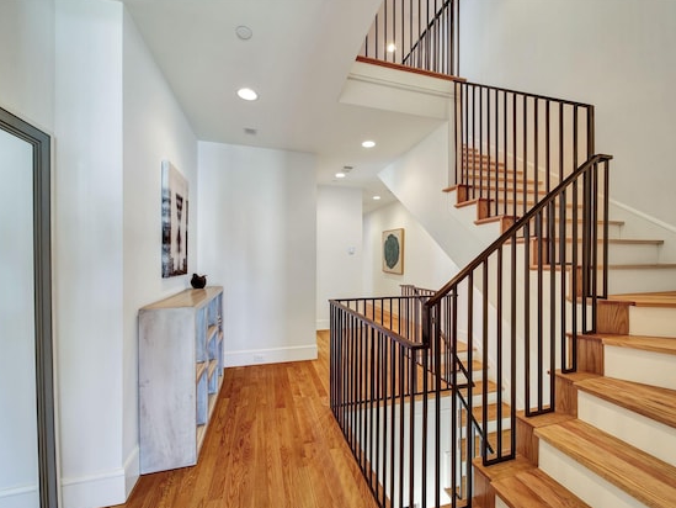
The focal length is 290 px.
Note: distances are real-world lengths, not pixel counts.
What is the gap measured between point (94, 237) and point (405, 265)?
5.38 metres

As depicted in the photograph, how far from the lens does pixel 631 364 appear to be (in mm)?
1403

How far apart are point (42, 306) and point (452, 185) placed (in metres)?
3.25

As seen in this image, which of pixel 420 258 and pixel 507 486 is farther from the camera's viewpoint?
pixel 420 258

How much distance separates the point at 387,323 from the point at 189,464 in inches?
164

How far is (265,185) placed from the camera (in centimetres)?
377

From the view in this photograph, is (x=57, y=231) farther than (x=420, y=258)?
No

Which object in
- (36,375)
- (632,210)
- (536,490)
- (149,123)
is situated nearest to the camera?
(536,490)

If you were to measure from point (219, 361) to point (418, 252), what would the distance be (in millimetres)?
4070

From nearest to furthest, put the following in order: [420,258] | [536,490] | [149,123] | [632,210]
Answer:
[536,490], [149,123], [632,210], [420,258]

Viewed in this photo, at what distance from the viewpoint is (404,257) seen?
20.5ft

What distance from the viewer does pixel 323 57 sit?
2057mm

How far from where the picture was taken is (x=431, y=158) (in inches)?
130

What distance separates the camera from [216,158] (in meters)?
3.62

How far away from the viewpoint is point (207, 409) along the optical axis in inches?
91.3

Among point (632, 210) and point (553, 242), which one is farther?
point (632, 210)

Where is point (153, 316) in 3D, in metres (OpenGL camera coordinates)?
(-1.14, -0.39, -1.80)

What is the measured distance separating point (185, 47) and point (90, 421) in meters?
2.33

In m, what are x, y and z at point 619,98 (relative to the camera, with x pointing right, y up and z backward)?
(2.43, 1.34, -2.48)

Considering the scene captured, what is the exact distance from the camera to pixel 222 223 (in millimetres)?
3654

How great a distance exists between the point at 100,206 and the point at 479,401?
404 cm

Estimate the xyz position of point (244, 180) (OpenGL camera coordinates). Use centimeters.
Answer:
(-119, 93, -371)

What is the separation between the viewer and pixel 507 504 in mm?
1161
